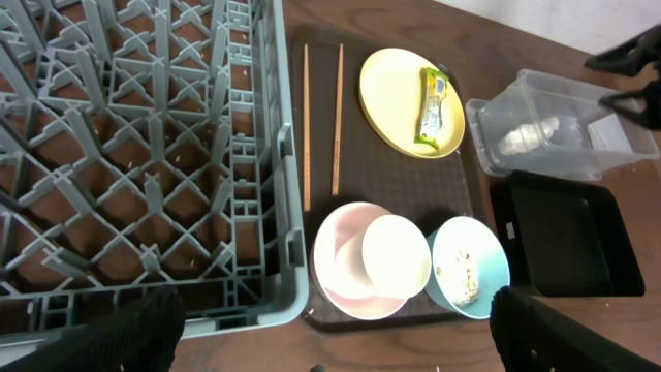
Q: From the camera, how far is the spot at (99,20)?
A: 29.9 cm
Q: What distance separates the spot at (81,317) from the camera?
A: 26.4 cm
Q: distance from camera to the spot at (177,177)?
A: 33.2 cm
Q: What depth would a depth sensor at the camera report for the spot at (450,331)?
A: 41.2 cm
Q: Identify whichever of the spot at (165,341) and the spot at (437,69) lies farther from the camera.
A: the spot at (437,69)
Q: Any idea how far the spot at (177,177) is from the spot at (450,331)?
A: 36.4 cm
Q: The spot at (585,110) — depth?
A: 64.7 cm
